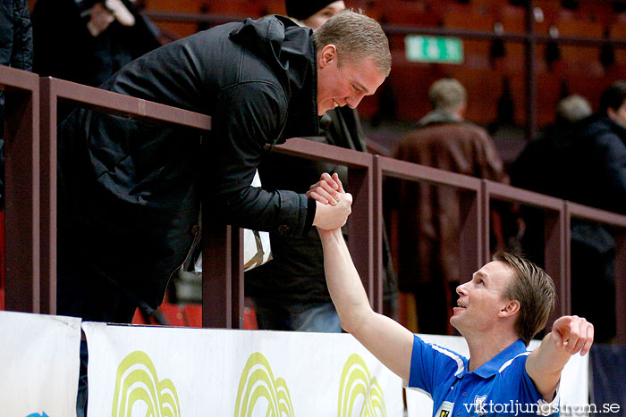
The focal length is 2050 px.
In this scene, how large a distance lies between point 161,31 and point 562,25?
5712 millimetres

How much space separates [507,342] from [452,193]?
487cm

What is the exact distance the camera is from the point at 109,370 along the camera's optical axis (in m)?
4.90

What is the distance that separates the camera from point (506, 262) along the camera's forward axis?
6.10 meters

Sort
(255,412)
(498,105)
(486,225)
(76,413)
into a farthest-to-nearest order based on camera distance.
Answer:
1. (498,105)
2. (486,225)
3. (255,412)
4. (76,413)

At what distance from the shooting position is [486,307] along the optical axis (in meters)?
5.90

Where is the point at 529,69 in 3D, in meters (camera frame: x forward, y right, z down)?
(14.09, 1.49, -0.96)

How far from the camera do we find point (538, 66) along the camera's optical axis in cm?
1772

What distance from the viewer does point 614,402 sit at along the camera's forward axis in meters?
10.2

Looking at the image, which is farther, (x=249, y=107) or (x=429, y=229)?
(x=429, y=229)

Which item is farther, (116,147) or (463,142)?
(463,142)

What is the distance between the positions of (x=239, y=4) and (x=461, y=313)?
34.7ft

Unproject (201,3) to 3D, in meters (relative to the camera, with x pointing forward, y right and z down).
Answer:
(16.19, -0.88, -1.62)

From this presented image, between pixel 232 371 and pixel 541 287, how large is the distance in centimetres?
95

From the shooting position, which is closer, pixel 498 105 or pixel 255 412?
pixel 255 412

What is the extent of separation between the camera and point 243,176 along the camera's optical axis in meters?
5.31

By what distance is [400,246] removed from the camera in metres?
10.7

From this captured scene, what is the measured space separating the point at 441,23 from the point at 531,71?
297 cm

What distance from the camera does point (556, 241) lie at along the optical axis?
31.7 feet

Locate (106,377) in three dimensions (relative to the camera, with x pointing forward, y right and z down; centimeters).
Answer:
(488, -49, 40)

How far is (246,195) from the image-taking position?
5.34 m

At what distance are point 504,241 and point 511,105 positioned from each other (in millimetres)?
5325

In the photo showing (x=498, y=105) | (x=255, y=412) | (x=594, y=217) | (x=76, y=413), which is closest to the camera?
(x=76, y=413)
